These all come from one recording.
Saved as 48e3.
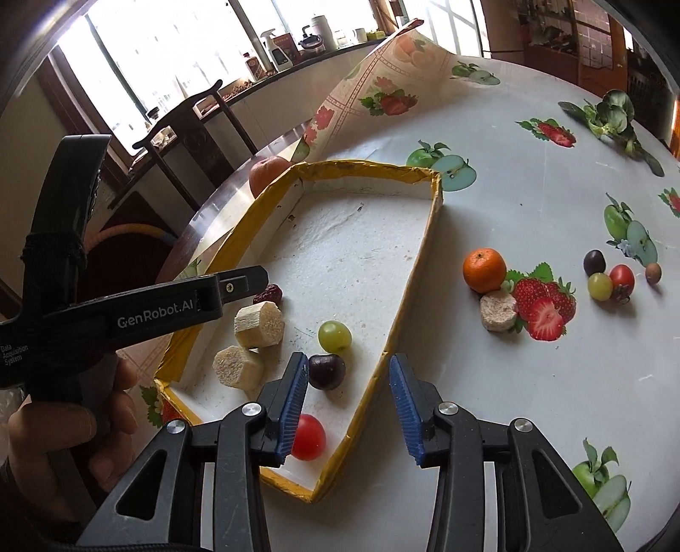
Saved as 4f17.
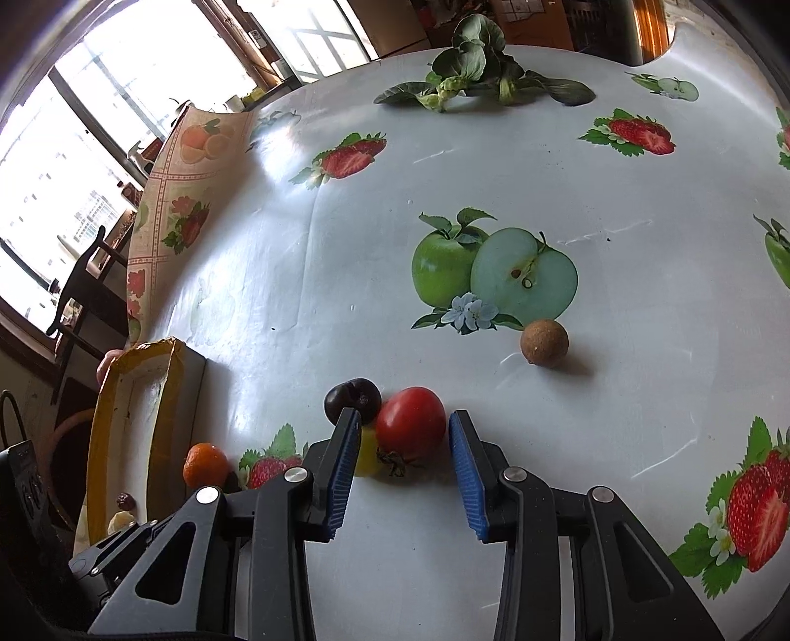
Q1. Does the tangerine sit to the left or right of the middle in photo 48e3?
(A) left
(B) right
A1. B

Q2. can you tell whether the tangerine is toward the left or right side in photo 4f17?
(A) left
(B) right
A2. A

